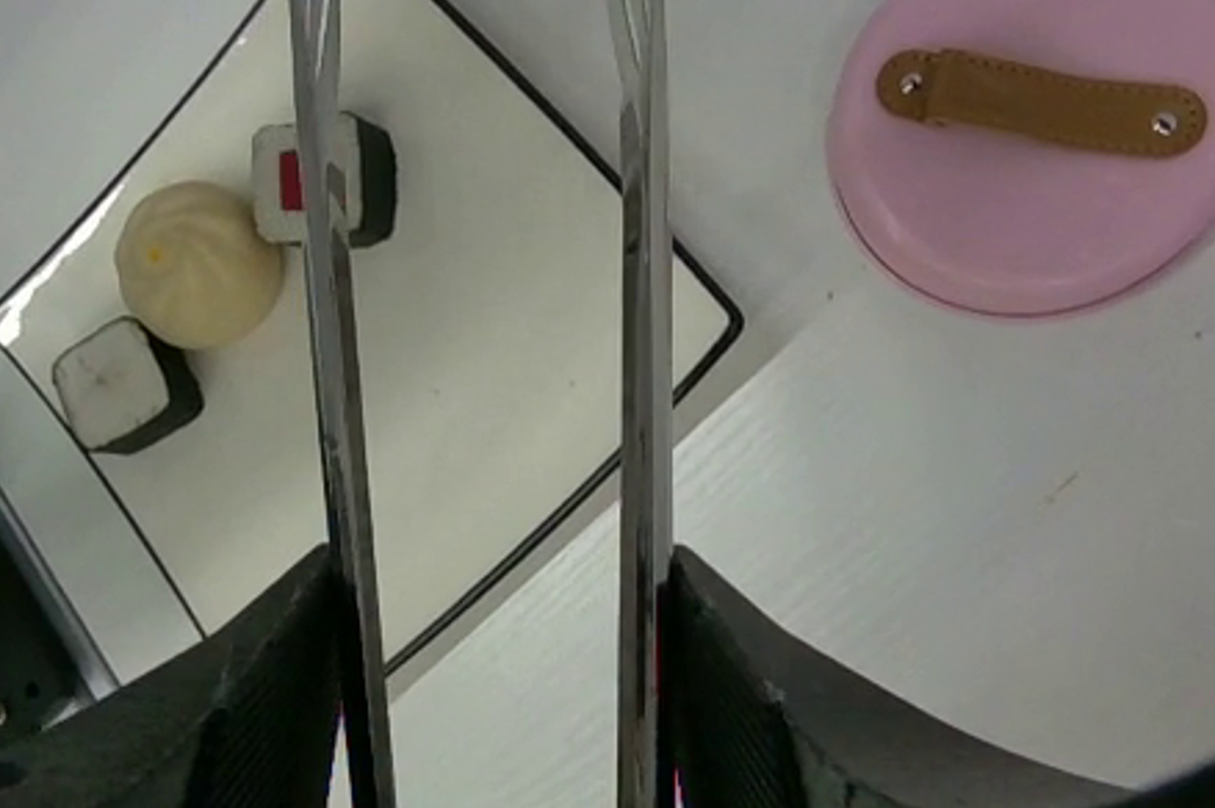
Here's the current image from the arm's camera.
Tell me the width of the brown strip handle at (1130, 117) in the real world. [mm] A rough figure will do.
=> 19 mm.
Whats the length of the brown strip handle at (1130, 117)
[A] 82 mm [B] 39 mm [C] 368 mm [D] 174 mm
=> A
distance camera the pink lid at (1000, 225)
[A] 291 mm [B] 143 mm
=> A
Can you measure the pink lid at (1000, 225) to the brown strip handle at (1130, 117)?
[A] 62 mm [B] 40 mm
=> B
